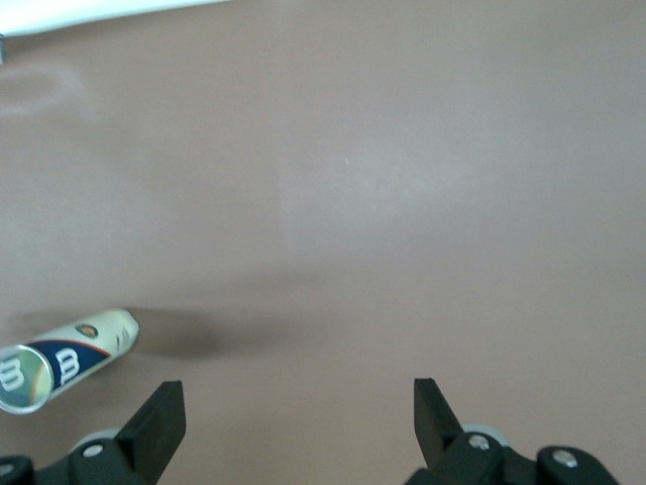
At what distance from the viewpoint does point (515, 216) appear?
606 mm

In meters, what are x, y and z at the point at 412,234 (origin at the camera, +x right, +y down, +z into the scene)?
(0.136, -0.014, 0.612)

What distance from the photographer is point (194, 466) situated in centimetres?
64.1

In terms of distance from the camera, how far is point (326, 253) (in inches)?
24.29

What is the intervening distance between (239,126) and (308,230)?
0.636 feet

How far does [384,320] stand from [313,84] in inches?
15.15

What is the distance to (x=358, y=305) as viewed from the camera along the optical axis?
621 millimetres

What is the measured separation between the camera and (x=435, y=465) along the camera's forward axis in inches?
3.45

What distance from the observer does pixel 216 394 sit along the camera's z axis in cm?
63.3

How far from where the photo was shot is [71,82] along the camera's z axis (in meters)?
0.607

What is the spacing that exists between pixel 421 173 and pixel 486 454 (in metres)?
0.544

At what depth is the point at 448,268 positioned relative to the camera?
0.614 m

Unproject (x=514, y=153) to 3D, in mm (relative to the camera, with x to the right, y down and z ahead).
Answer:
(292, -141, 600)

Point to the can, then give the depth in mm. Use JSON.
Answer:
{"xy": [66, 359], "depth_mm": 455}

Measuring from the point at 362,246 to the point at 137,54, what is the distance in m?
0.461

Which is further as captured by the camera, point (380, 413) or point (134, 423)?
point (380, 413)

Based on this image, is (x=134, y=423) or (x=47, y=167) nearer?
(x=134, y=423)
